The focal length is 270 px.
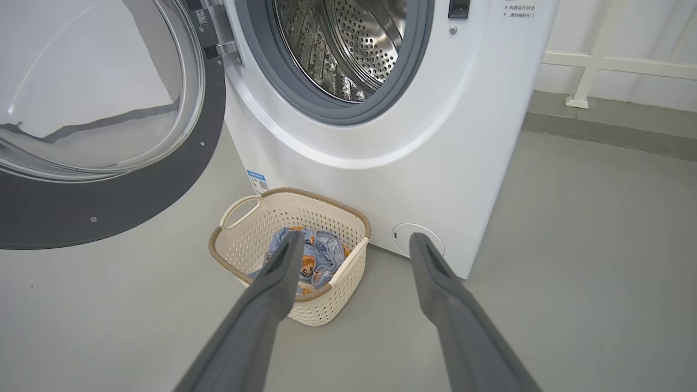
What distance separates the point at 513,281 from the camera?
51.1cm

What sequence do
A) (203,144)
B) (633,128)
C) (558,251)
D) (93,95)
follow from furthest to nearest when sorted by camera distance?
(633,128) → (558,251) → (203,144) → (93,95)

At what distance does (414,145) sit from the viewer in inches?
15.56

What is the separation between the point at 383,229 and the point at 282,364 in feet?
0.964

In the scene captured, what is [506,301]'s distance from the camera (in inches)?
18.95

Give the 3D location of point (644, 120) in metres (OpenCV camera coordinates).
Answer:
(0.955, -0.242, 0.808)

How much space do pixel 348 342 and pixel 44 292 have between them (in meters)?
0.736

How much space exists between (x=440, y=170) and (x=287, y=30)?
363 mm

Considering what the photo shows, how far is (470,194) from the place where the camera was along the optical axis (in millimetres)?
388

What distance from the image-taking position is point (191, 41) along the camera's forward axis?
16.47 inches

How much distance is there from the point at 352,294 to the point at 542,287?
0.355m

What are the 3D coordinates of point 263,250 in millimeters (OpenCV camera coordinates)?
(-183, 123, 605)

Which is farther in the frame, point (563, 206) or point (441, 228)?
point (563, 206)

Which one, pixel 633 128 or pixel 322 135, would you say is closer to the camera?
pixel 322 135

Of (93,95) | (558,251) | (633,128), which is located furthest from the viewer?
(633,128)

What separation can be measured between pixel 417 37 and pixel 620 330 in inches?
22.01

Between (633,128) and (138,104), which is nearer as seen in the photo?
(138,104)

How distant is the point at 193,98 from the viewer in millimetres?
443

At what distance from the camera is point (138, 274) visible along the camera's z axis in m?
0.626

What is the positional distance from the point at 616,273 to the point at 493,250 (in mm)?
223

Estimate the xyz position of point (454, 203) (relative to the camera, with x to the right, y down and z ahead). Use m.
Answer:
(0.167, 0.012, 0.411)

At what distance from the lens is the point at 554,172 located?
2.473 ft

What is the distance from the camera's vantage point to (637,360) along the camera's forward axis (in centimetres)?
38.2
